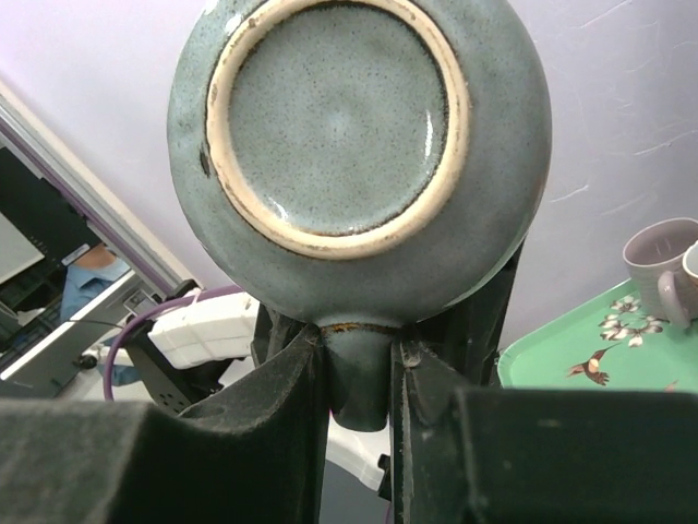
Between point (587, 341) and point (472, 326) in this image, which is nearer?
point (472, 326)

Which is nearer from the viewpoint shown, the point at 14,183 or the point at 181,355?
the point at 181,355

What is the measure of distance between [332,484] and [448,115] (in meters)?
0.744

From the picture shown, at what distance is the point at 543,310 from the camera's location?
0.729m

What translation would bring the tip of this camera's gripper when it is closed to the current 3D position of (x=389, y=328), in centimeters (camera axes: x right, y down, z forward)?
(0.6, -0.3, -3.6)

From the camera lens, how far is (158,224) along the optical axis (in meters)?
0.741

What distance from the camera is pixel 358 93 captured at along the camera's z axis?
0.089 m

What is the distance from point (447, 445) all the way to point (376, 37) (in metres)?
0.074

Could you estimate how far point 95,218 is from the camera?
0.706 meters

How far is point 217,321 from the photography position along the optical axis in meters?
0.409

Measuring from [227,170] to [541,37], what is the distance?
24.09 inches

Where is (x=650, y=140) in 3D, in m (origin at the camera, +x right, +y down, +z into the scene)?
(0.411, -0.166, 0.610)

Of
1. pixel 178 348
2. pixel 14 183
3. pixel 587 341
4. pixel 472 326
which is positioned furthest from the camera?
pixel 14 183

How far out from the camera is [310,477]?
4.32 inches

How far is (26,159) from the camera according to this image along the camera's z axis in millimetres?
682

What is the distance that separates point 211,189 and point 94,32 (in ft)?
2.238

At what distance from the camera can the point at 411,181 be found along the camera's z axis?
0.295ft

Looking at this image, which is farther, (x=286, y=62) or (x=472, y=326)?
(x=472, y=326)

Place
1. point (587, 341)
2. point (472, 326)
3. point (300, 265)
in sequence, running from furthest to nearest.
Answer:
point (587, 341), point (472, 326), point (300, 265)

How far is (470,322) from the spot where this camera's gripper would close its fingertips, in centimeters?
4.3

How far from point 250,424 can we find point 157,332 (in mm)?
421

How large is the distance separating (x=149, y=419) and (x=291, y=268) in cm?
6.1

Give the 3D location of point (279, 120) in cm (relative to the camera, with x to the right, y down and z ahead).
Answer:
(-1.3, -2.7, 9.2)

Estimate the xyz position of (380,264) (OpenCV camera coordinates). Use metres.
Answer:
(0.007, 0.001, 0.097)

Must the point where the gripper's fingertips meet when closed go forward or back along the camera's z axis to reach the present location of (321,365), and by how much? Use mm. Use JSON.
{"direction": "back", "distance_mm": 26}

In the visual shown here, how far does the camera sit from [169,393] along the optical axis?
482mm

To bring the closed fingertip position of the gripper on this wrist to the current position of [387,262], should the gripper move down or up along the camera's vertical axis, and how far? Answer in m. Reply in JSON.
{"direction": "up", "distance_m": 0.019}
